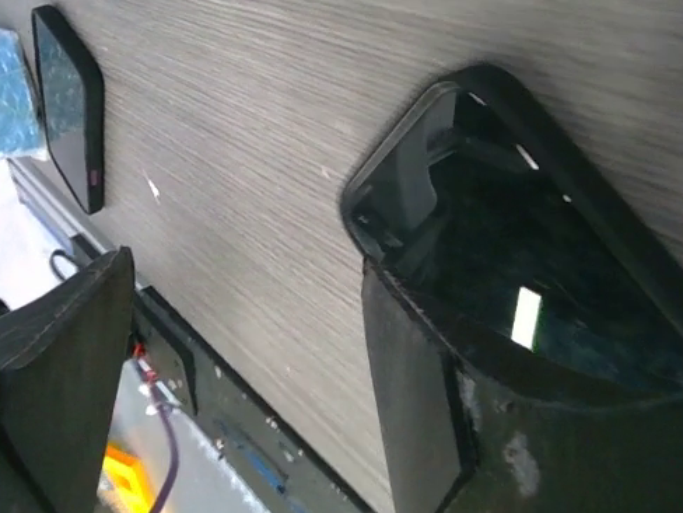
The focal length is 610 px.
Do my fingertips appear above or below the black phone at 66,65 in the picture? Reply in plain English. In the picture, the fingertips are below the black phone at 66,65.
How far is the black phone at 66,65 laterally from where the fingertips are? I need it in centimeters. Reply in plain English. The arm's lateral step to align the jaws with the black phone at 66,65 is 11.0 centimeters left.
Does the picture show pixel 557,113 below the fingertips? No.
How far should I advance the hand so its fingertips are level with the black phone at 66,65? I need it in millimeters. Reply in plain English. Along the gripper's pointing direction, the black phone at 66,65 lies ahead of the fingertips by 207 millimeters.
